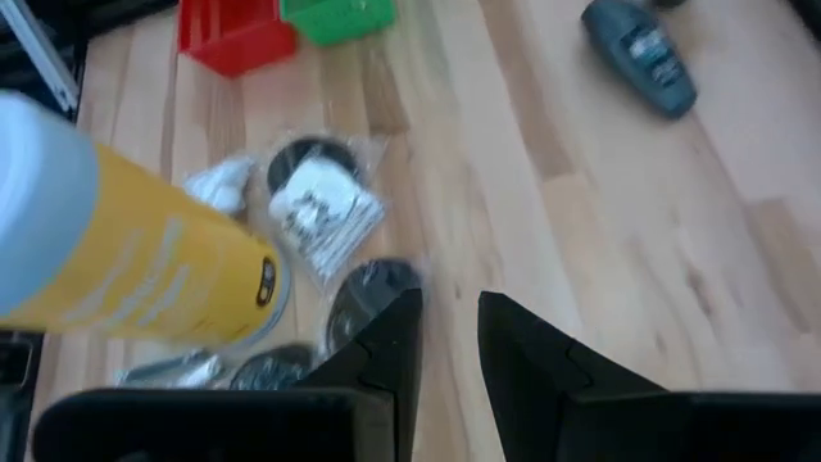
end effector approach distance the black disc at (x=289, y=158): 29.7 centimetres
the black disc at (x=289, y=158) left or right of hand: Left
